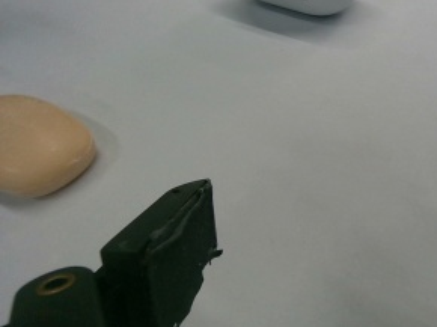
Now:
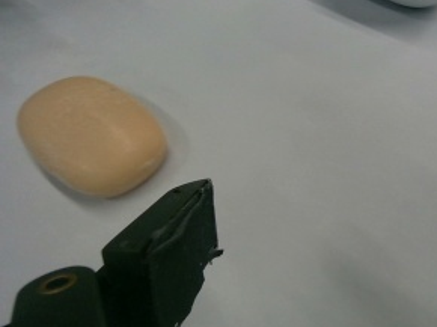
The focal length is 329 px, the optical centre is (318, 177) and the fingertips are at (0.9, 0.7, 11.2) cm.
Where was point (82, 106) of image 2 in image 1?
[8, 116]
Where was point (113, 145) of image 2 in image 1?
[38, 147]
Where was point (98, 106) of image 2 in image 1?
[24, 116]
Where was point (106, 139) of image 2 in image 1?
[31, 142]
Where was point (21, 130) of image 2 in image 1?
out of view
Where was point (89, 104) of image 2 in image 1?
[15, 115]
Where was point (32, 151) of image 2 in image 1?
out of view
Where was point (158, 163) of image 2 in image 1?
[88, 163]
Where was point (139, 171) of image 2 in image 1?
[65, 169]
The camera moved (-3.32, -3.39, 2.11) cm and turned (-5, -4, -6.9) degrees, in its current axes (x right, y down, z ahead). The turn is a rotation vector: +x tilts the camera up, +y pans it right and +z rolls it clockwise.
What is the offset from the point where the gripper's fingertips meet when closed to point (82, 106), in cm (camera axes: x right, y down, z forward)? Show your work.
Match in image 1: (8, 116)
Lens distortion: small
Without the rotation = (8, 116) rotated by (5, 4, 6.9) degrees = (53, 56)
Parallax in y = 56 − 106 = -50 px
Pixels from centre = 56 − 177 = -121 px
Depth = (focal length × move down − pixels from centre × move ahead) / parallax = (329 × (-3.39) − (-121) × 2.11) / (-50) = (-1115.31 − (-255.31)) / (-50) = -860 / (-50) = 17.2 cm
Right of the camera ≈ -12.5 cm
Down from the camera ≈ -3.8 cm
Offset = (right, down, depth) − fingertips = (-12.5, -3.8, 17.2) − (0.9, 0.7, 11.2) = (-13.4, -4.5, 6.0) cm
Between the fingers? no
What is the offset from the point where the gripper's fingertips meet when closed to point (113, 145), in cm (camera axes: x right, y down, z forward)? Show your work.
Match in image 1: (38, 147)
Lens distortion: small
Without the rotation = (38, 147) rotated by (5, 4, 6.9) degrees = (78, 89)
Parallax in y = 89 − 145 = -56 px
Pixels from centre = 89 − 177 = -88 px
Depth = (focal length × move down − pixels from centre × move ahead) / parallax = (329 × (-3.39) − (-88) × 2.11) / (-56) = (-1115.31 − (-185.68)) / (-56) = -929.63 / (-56) = 16.6 cm
Right of the camera = (x − centre x) × depth / focal length = (113 − 318) × 16.6 / 329 = -10.3 cm
Down from the camera = (y − centre y) × depth / focal length = (145 − 177) × 16.6 / 329 = -1.6 cm
Offset = (right, down, depth) − fingertips = (-10.3, -1.6, 16.6) − (0.9, 0.7, 11.2) = (-11.2, -2.3, 5.4) cm
Between the fingers? no
